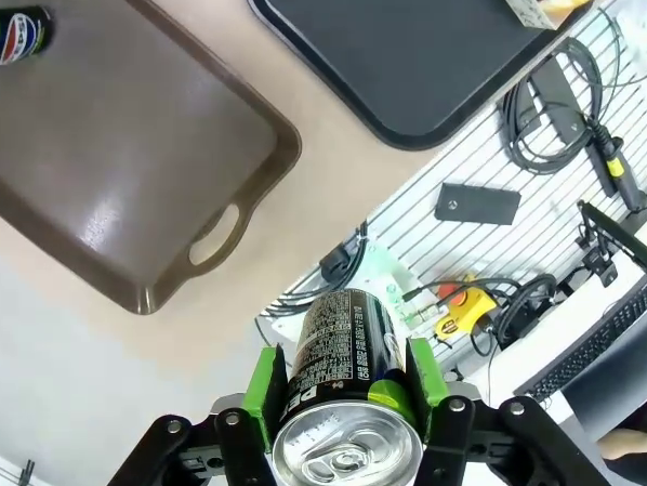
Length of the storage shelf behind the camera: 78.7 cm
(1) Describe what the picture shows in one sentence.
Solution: A robot gripper holds a drink can above a work surface with a brown tray, a black tray, and assorted cables and electronics.
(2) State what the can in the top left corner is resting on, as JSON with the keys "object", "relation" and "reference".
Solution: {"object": "can", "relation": "on", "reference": "brown tray"}
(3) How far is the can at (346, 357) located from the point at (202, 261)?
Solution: 30 cm
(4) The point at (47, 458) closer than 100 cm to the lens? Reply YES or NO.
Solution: NO
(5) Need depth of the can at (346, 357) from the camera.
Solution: 14 cm
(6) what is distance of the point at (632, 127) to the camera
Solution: 57 cm
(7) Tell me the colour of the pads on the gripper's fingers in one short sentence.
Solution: The finger pads are bright green.
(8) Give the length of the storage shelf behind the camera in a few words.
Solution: 78.7 cm
